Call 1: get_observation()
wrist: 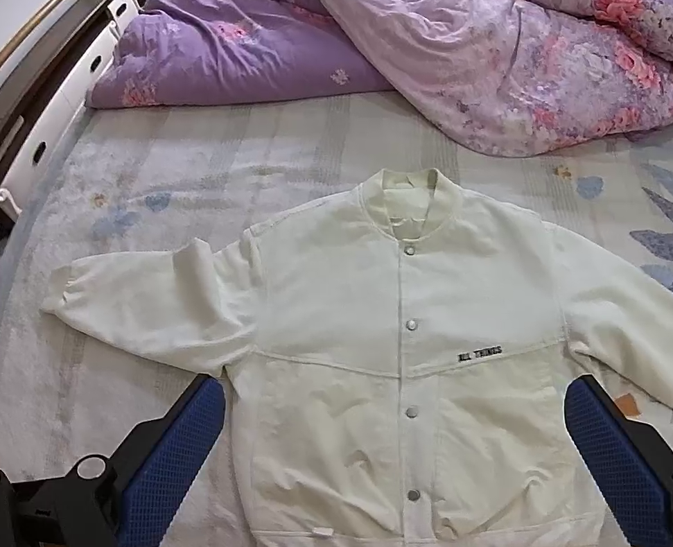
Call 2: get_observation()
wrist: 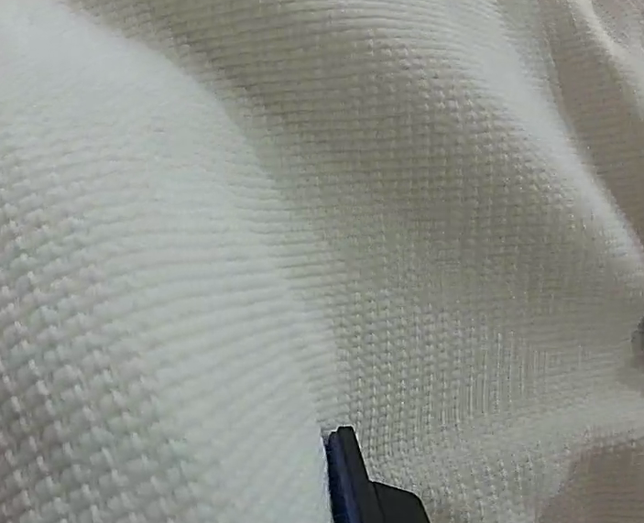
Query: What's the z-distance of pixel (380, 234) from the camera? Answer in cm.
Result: 13
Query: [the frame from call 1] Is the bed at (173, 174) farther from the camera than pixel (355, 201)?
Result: Yes.
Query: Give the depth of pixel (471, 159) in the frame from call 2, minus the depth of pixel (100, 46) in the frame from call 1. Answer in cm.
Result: -158
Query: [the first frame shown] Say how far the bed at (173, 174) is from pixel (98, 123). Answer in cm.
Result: 35
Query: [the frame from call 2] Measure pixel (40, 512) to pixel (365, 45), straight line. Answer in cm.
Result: 12
